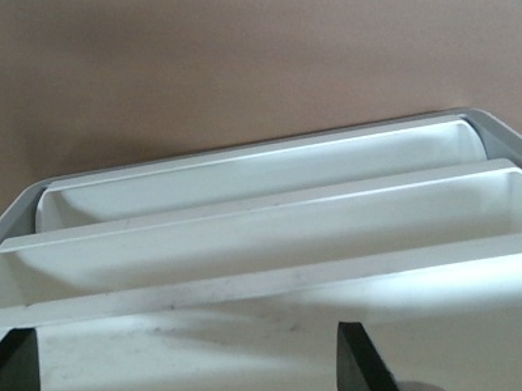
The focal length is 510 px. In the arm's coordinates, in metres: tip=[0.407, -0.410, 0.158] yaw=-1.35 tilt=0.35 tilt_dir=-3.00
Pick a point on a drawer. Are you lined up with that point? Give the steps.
Drawer: pixel (257, 349)
Spot straight below the gripper: (192, 323)
Error right in the image ≈ 0.022 m
Error up in the image ≈ -0.010 m
Image right, in the arm's axes = (cos(yaw), sin(yaw)) = (cos(-1.35), sin(-1.35)) = (0.219, -0.976)
Image up, in the arm's axes = (-sin(yaw), cos(yaw)) = (0.976, 0.219)
Move = error right · image right + error up · image up = 0.022 · (0.219, -0.976) + (-0.010) · (0.976, 0.219) = (-0.005, -0.024) m
Goal = tip + move = (0.407, -0.410) + (-0.005, -0.024) = (0.402, -0.434) m
Length of the move = √((-0.005)² + (-0.024)²) = 0.025 m
Lined up (within 0.02 m)? 0.025 ≥ 0.02, so no
